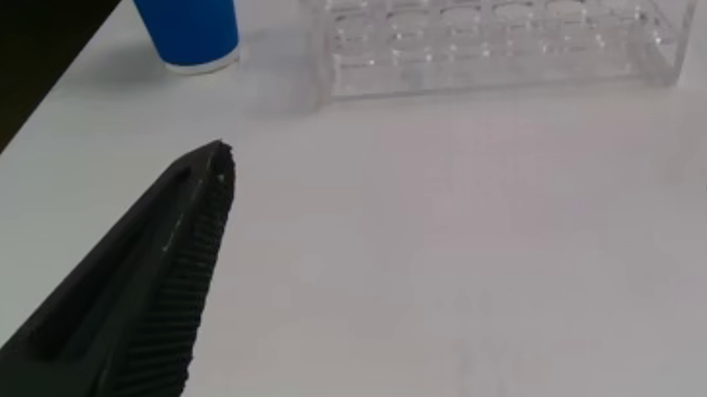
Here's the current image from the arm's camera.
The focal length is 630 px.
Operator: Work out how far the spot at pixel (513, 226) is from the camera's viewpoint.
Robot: Roughly 31.4 cm from the viewpoint.
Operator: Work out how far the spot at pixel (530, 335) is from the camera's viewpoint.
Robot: Roughly 26.4 cm from the viewpoint.
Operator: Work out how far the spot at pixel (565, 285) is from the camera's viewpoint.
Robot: Roughly 28.1 cm from the viewpoint.
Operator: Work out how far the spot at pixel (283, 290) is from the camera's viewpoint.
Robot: Roughly 30.3 cm from the viewpoint.
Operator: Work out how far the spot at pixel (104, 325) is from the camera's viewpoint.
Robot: Roughly 8.0 cm from the viewpoint.
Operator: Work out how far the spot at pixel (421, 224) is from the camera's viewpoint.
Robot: Roughly 32.4 cm from the viewpoint.
